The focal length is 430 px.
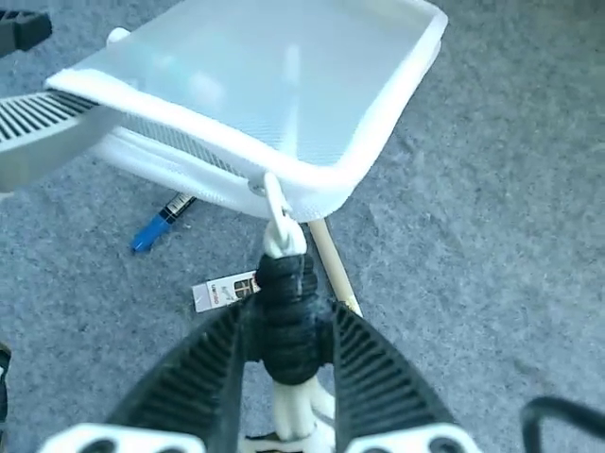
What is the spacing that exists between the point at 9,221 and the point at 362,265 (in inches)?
8.61

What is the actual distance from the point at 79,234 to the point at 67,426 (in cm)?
11.1

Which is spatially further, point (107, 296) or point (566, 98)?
point (566, 98)

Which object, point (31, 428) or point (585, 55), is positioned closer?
point (31, 428)

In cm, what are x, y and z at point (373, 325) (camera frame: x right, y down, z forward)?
(3.7, 6.1, 26.5)

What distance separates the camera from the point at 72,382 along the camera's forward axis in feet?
0.809

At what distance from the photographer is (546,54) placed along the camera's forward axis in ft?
1.016

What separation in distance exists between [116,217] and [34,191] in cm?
5.3

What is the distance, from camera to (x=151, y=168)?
0.580 ft

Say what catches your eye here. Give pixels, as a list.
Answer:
- black cord [285,283]
- white see-through pouch [285,86]

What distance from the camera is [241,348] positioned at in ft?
0.362

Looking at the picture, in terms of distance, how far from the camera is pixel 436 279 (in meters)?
0.272

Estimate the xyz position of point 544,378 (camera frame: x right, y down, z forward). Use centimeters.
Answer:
(14.4, 9.5, 26.7)

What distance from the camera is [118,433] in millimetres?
73

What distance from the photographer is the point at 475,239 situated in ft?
0.917

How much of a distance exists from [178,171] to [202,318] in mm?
115

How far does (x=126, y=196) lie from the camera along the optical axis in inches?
10.56

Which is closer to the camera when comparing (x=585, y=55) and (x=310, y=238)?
(x=310, y=238)
